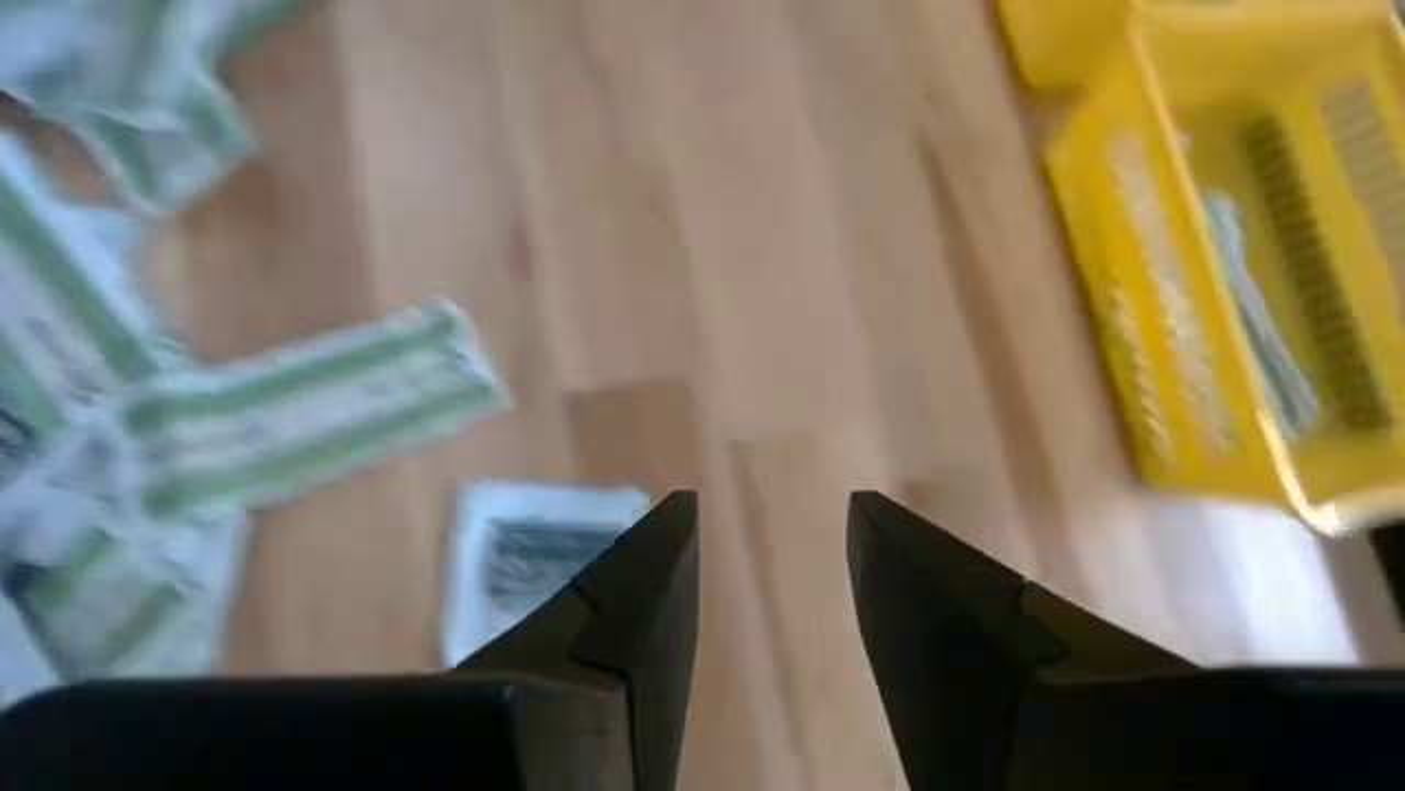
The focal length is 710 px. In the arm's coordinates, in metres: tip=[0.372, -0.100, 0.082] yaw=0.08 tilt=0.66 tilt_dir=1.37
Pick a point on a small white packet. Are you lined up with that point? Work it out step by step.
Small white packet: pixel (534, 528)
Where the gripper would land if lowered straight down: (684, 552)
Gap right in the image ≈ -0.040 m
Gap up in the image ≈ 0.006 m
Image right, in the arm's axes = (cos(yaw), sin(yaw)) = (cos(0.08), sin(0.08)) = (0.997, 0.080)
Image up, in the arm's axes = (-sin(yaw), cos(yaw)) = (-0.080, 0.997)
Move = gap right × image right + gap up × image up = -0.040 × (0.997, 0.080) + 0.006 × (-0.080, 0.997) = (-0.040, 0.003) m
Goal = tip + move = (0.372, -0.100) + (-0.040, 0.003) = (0.332, -0.097) m
Length of the move = √((-0.040)² + 0.003²) = 0.040 m
Lined up (within 0.02 m)? 0.040 ≥ 0.02, so no
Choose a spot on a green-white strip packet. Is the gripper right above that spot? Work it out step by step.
Green-white strip packet: pixel (251, 429)
Where the gripper would land if lowered straight down: (684, 552)
Gap right in the image ≈ -0.108 m
Gap up in the image ≈ 0.028 m
Image right, in the arm's axes = (cos(yaw), sin(yaw)) = (cos(0.08), sin(0.08)) = (0.997, 0.080)
Image up, in the arm's axes = (-sin(yaw), cos(yaw)) = (-0.080, 0.997)
Move = gap right × image right + gap up × image up = -0.108 × (0.997, 0.080) + 0.028 × (-0.080, 0.997) = (-0.110, 0.019) m
Goal = tip + move = (0.372, -0.100) + (-0.110, 0.019) = (0.262, -0.081) m
Length of the move = √((-0.110)² + 0.019²) = 0.112 m
Lined up (within 0.02 m)? 0.112 ≥ 0.02, so no
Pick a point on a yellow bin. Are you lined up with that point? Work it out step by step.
Yellow bin: pixel (1241, 99)
Where the gripper would land if lowered straight down: (684, 552)
Gap right in the image ≈ 0.198 m
Gap up in the image ≈ 0.161 m
Image right, in the arm's axes = (cos(yaw), sin(yaw)) = (cos(0.08), sin(0.08)) = (0.997, 0.080)
Image up, in the arm's axes = (-sin(yaw), cos(yaw)) = (-0.080, 0.997)
Move = gap right × image right + gap up × image up = 0.198 × (0.997, 0.080) + 0.161 × (-0.080, 0.997) = (0.185, 0.176) m
Goal = tip + move = (0.372, -0.100) + (0.185, 0.176) = (0.557, 0.076) m
Length of the move = √(0.185² + 0.176²) = 0.255 m
Lined up (within 0.02 m)? 0.255 ≥ 0.02, so no
